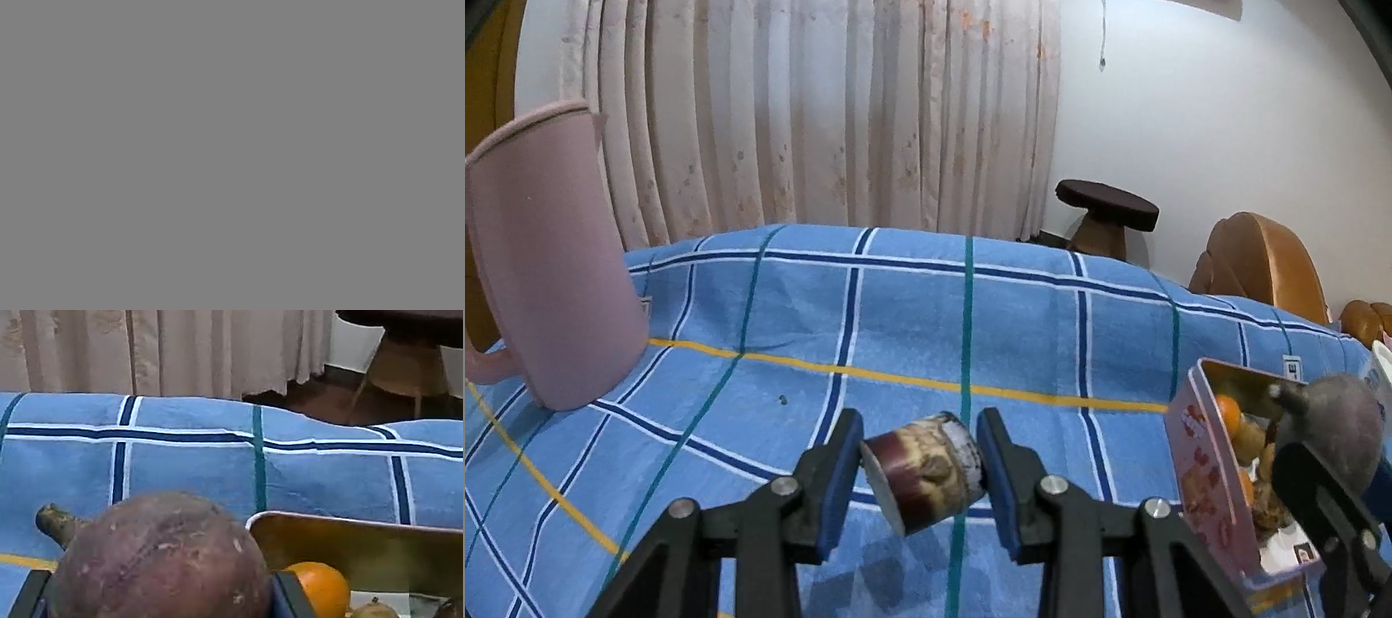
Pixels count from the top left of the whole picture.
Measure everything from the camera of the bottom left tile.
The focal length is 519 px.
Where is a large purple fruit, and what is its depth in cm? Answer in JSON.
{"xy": [160, 615], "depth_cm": 9.5}
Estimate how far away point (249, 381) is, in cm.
209.4
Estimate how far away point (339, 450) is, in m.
0.27
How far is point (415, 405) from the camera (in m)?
1.82
